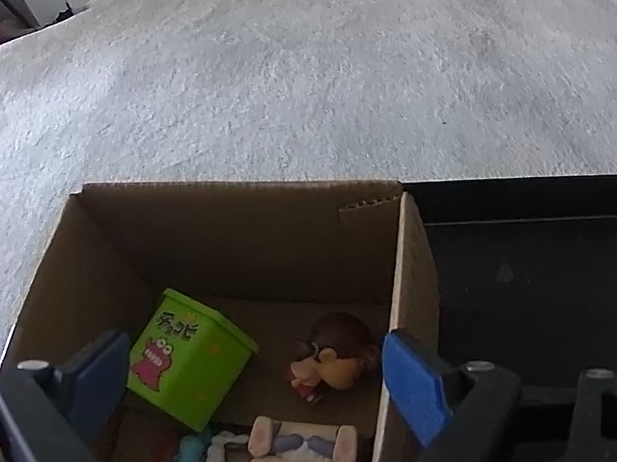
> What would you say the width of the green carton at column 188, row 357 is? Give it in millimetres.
46
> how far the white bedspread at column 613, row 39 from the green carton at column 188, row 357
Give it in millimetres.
383
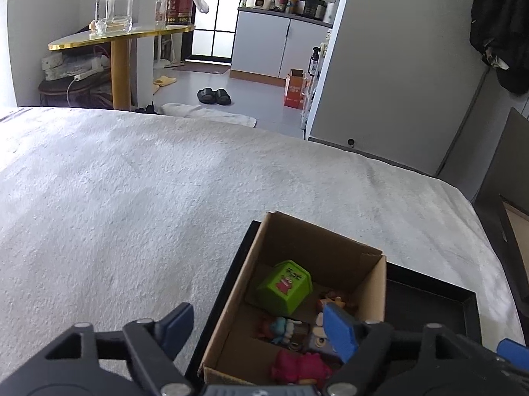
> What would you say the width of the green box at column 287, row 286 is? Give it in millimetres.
66
